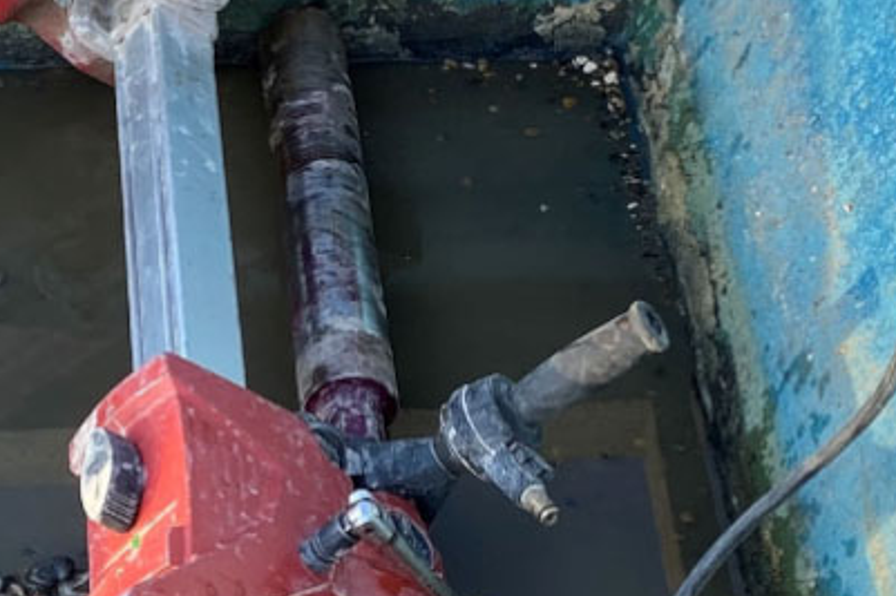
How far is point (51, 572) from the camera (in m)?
3.254
